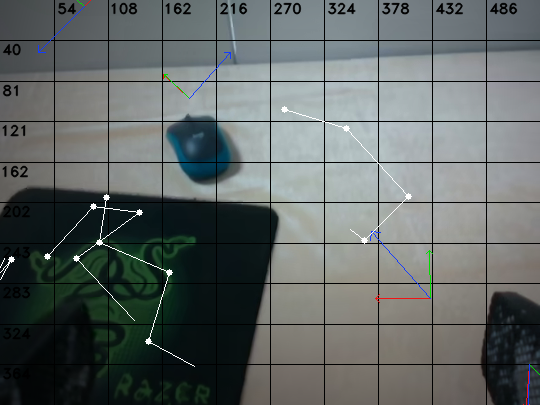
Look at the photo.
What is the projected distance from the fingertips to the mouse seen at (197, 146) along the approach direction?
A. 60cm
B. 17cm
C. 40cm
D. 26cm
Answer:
C
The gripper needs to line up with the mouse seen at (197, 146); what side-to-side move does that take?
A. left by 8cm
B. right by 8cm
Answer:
A
